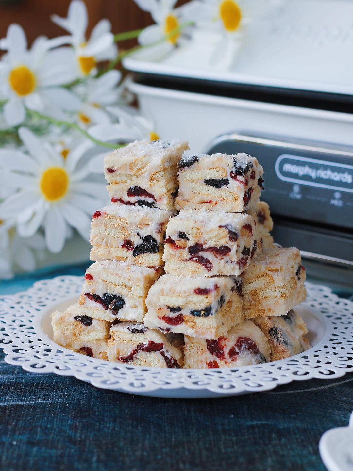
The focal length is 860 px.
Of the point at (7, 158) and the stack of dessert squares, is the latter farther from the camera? No.
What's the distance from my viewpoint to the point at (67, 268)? 485 mm.
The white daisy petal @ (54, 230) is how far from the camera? 464 mm.
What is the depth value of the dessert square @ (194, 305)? 342 mm.
